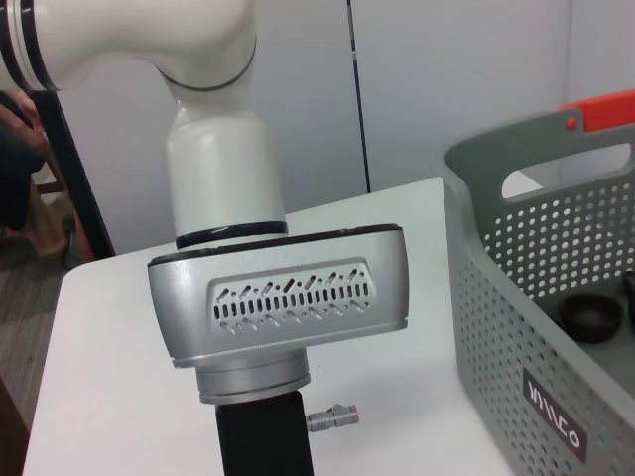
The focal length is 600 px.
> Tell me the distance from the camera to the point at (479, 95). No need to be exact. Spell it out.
thirty-four inches
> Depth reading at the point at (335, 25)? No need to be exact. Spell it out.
thirty-one inches
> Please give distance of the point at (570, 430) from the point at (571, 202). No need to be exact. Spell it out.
nine inches
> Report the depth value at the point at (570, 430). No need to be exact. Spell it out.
twelve inches
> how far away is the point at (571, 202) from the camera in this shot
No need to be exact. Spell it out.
nineteen inches
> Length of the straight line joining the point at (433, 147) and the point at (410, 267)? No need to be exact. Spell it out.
thirteen inches
